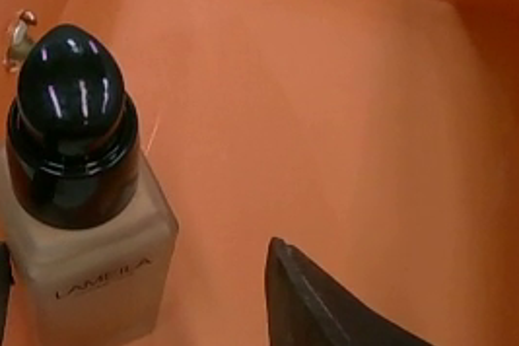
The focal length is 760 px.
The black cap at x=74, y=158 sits 12.5 centimetres from the camera.
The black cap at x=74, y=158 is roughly 2.2 centimetres across.
